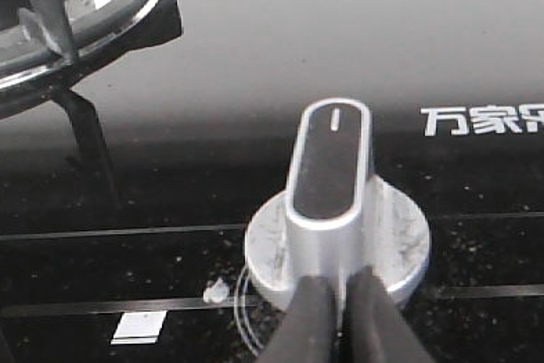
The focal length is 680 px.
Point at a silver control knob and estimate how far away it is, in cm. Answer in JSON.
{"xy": [337, 220], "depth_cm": 12.7}
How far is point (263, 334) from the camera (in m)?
0.165
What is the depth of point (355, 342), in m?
0.087
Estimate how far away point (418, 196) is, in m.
0.205
